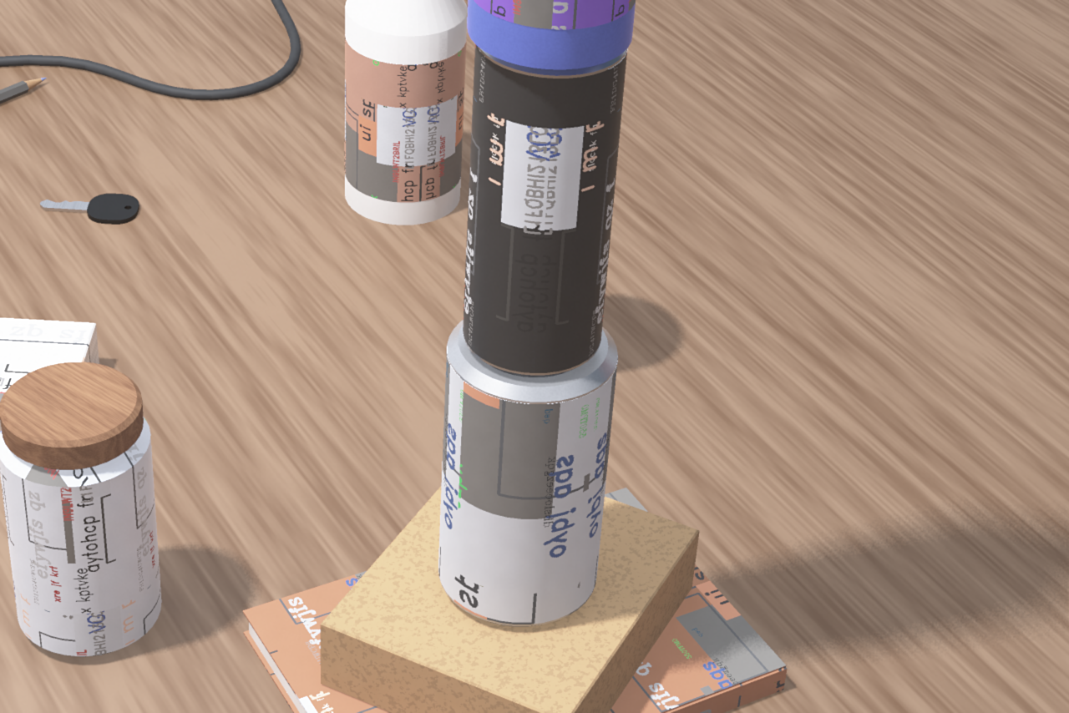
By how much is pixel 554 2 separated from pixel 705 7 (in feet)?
2.49

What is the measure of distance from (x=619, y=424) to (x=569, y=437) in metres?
0.25

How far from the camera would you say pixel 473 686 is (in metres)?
0.83

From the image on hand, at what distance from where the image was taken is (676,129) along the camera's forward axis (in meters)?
1.30

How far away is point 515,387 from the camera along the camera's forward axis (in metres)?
0.79

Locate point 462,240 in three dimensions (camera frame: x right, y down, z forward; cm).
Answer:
(-4.0, -6.5, 118.1)

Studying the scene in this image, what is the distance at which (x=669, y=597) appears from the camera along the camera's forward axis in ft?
2.96

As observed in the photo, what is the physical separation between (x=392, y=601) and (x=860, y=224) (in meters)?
0.47

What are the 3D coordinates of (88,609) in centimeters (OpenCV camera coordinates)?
(-18.5, 10.5, 87.7)

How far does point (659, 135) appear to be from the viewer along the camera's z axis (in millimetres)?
1289

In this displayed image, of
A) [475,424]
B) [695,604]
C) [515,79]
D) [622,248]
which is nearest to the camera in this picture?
[515,79]

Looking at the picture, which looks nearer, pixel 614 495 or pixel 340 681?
pixel 340 681

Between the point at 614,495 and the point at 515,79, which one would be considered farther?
the point at 614,495

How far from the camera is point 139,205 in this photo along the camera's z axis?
3.895 ft

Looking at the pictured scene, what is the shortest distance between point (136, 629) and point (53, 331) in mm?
206

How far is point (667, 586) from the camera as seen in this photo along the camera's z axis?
895mm

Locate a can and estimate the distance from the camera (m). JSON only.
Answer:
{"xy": [539, 212], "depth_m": 0.745}

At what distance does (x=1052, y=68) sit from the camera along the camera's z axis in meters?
1.39
